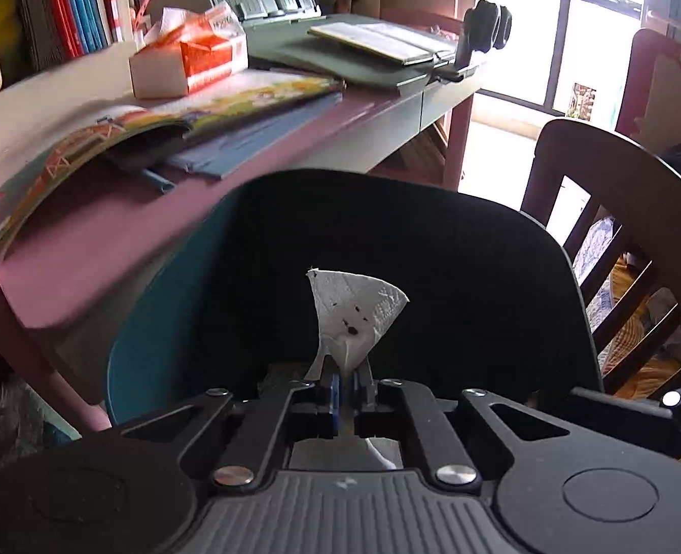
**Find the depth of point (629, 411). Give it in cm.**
That's 9.4 centimeters.

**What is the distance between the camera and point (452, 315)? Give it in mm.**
The depth is 294 millimeters.

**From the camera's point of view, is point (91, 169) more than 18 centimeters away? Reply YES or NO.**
YES

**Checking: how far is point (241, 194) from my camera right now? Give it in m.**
Estimated at 0.242 meters.

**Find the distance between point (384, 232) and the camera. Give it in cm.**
Roughly 27.9 centimeters from the viewpoint.

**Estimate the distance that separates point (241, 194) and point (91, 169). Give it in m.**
approx 0.150 meters

